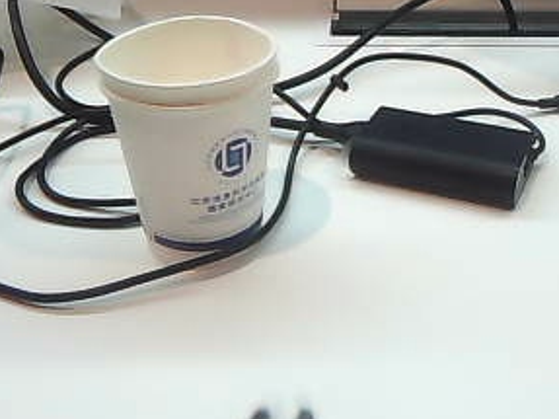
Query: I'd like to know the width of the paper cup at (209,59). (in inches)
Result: 2.5
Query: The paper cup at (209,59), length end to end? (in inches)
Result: 4.1
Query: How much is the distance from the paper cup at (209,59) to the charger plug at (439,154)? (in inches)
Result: 4.9
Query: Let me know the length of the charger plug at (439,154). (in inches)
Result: 3.6
